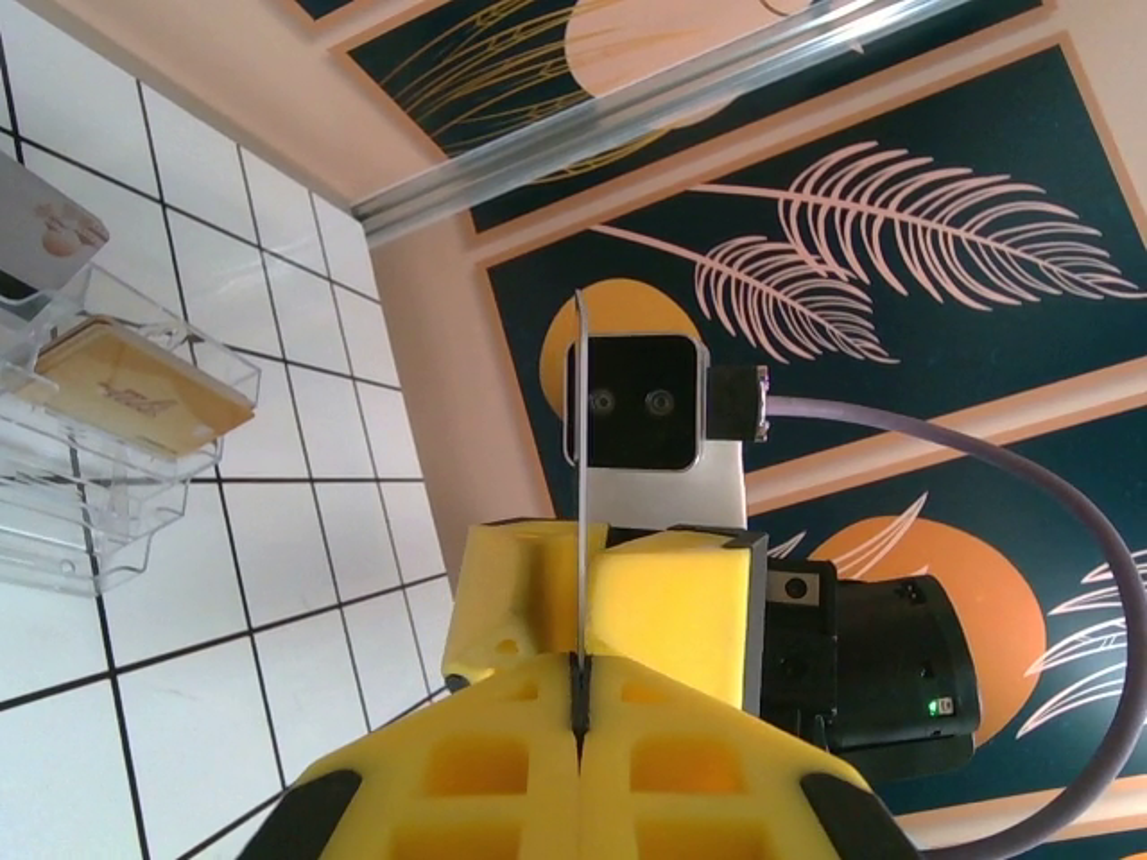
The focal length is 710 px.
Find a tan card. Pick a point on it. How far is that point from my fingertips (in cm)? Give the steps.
Where the fingertips would meet: at (580, 692), depth ~ 9.4 cm
Tan card: at (126, 386), depth ~ 31.5 cm
Forward = object depth - fingertip depth = 31.5 - 9.4 = 22.1 cm
Right of the fingertips ~ -20.0 cm
Down from the fingertips ~ -5.6 cm
Distance = sqrt(forward**2 + right**2 + down**2) = sqrt(22.1**2 + (-20.0)**2 + (-5.6)**2) = 30.3 cm
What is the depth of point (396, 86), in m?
0.649
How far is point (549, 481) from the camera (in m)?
0.777
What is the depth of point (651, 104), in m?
0.764
